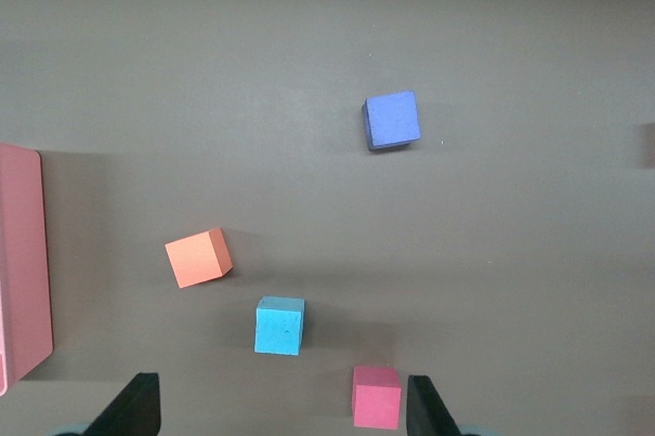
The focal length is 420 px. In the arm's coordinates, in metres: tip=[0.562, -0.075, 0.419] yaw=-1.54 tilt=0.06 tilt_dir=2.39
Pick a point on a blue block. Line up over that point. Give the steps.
Blue block: pixel (278, 314)
Going straight down, the gripper lands at: (318, 230)
Error right in the image ≈ -0.050 m
Error up in the image ≈ -0.100 m
Image right, in the arm's axes = (cos(yaw), sin(yaw)) = (cos(-1.54), sin(-1.54)) = (0.031, -1.000)
Image up, in the arm's axes = (-sin(yaw), cos(yaw)) = (1.000, 0.031)
Move = error right · image right + error up · image up = -0.050 · (0.031, -1.000) + (-0.100) · (1.000, 0.031) = (-0.102, 0.047) m
Target = tip + move = (0.562, -0.075) + (-0.102, 0.047) = (0.460, -0.028) m
Distance to move = √((-0.102)² + 0.047²) = 0.112 m
Lined up before moving (within 0.02 m)? 0.112 ≥ 0.02, so no
